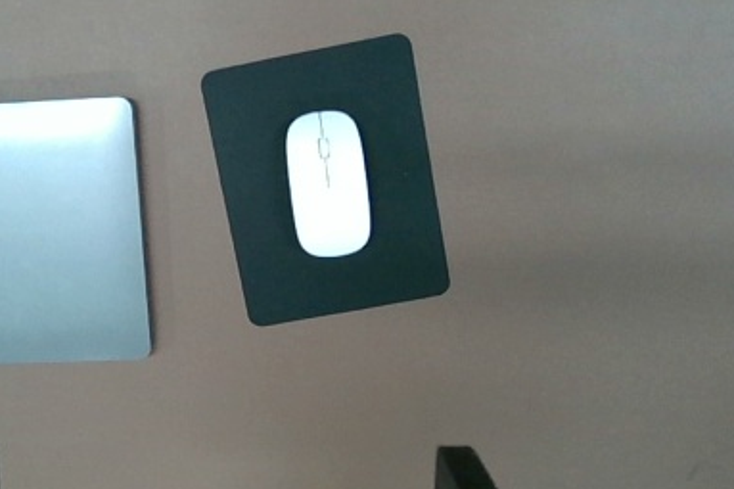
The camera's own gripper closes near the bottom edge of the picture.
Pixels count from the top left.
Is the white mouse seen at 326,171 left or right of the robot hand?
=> Right
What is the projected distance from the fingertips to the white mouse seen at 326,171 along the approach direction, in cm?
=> 40.0cm
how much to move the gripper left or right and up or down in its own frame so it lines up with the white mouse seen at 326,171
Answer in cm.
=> 5.7cm right, 5.2cm up
